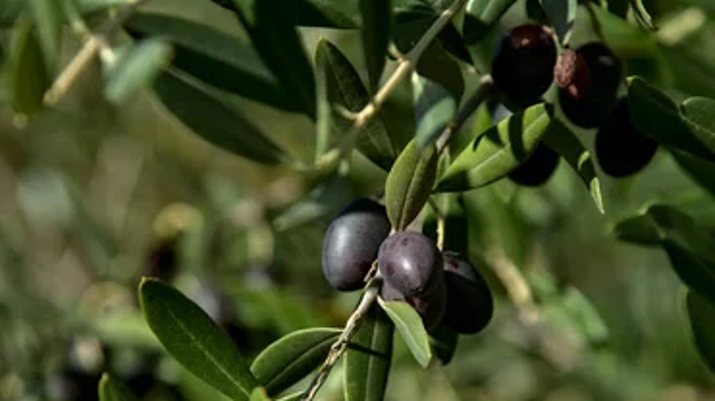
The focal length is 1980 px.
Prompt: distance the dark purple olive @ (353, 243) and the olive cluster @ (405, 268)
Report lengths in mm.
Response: Approximately 21mm.

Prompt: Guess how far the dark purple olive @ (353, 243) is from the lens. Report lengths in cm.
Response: Approximately 40.3cm.

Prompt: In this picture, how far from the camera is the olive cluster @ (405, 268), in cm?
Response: Approximately 38.5cm.

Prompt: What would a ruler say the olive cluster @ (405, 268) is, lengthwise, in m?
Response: Approximately 0.038m.

